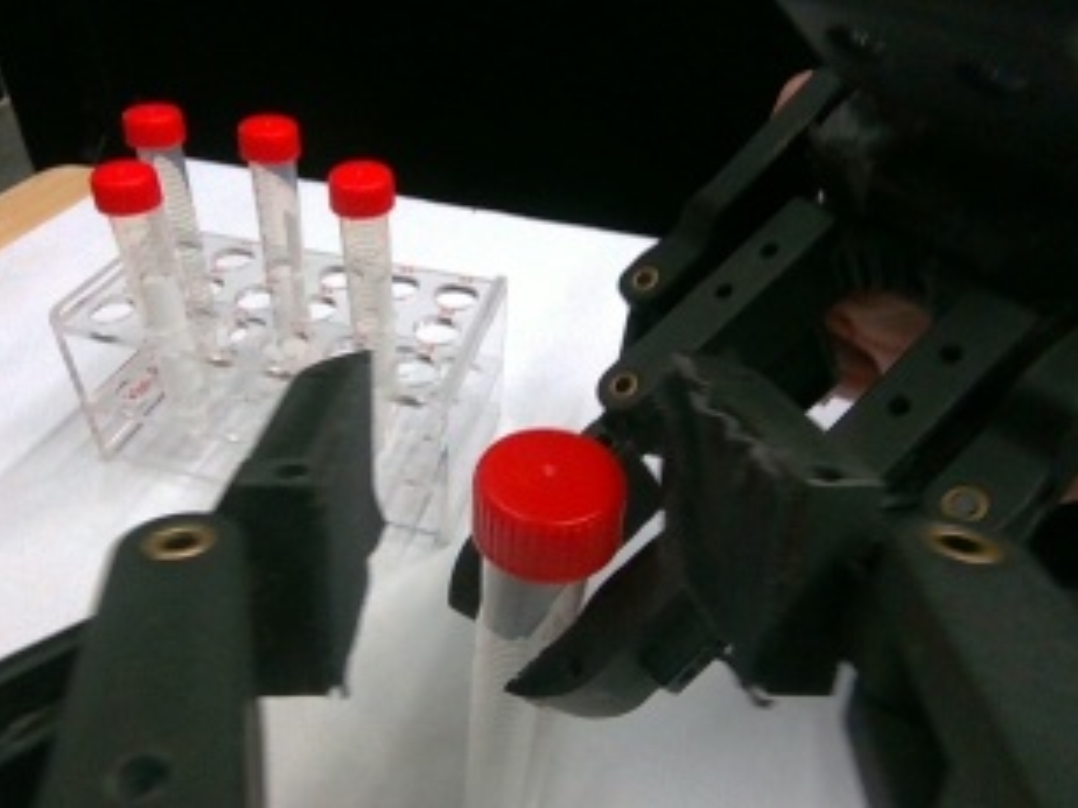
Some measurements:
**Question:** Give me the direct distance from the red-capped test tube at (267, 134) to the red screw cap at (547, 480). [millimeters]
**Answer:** 213 mm

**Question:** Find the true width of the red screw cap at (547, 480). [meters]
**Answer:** 0.019 m

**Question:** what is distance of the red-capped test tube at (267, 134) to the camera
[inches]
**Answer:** 10.7 in

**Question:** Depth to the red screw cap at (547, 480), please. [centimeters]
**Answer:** 10.3 cm

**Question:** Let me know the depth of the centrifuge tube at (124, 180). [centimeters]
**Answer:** 24.0 cm

